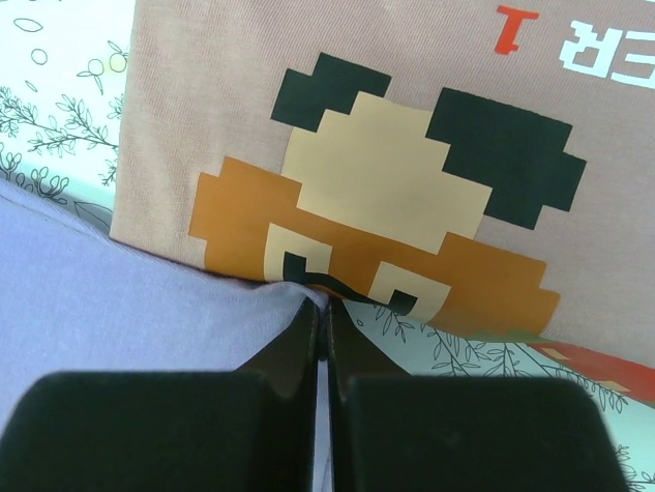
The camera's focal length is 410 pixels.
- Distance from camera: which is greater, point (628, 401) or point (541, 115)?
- point (628, 401)
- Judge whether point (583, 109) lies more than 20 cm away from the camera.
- no
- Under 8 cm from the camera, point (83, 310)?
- no
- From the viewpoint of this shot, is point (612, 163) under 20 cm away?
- yes
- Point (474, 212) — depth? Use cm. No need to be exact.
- 11 cm
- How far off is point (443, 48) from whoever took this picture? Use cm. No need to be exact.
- 11 cm
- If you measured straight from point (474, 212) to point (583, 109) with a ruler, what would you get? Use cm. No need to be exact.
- 4 cm
